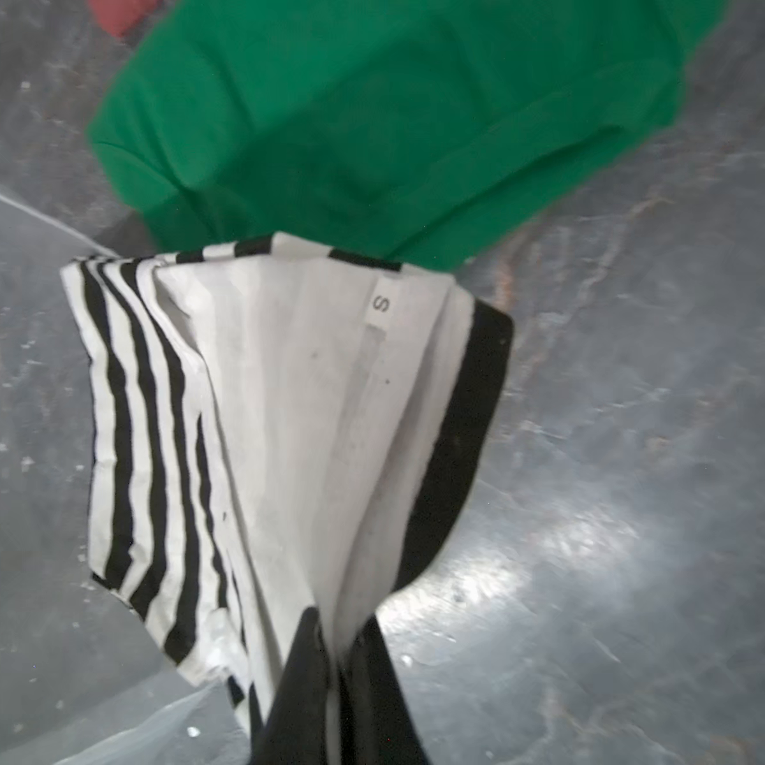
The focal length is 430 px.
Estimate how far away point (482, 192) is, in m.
0.199
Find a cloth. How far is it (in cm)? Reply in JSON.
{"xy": [375, 129], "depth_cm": 21.0}
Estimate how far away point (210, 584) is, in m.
0.214
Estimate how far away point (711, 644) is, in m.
0.198
